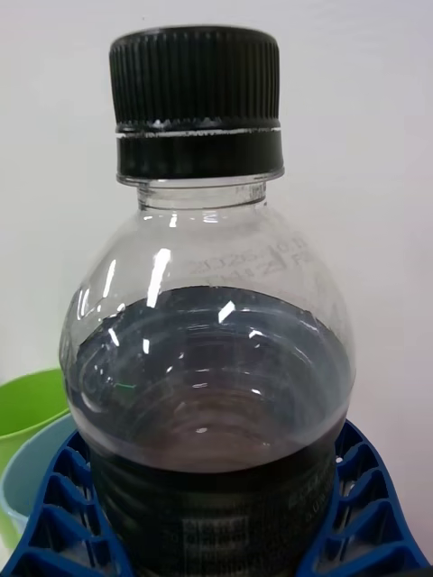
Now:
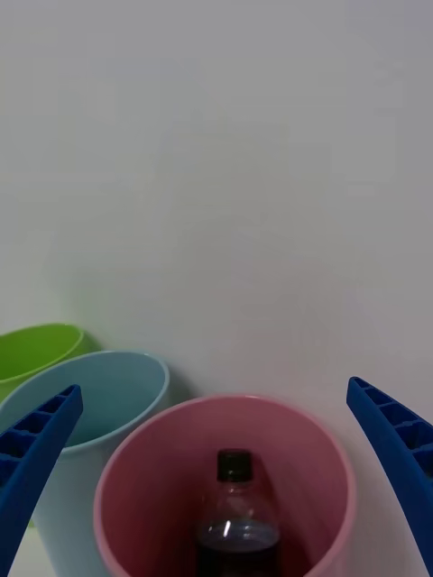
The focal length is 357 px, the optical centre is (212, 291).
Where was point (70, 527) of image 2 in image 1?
out of view
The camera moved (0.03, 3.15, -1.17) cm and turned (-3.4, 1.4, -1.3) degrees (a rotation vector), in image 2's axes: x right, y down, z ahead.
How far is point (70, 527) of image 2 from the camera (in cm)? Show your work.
Match in image 1: out of view, so can't triangulate
Depth by eye: about 30.7 cm
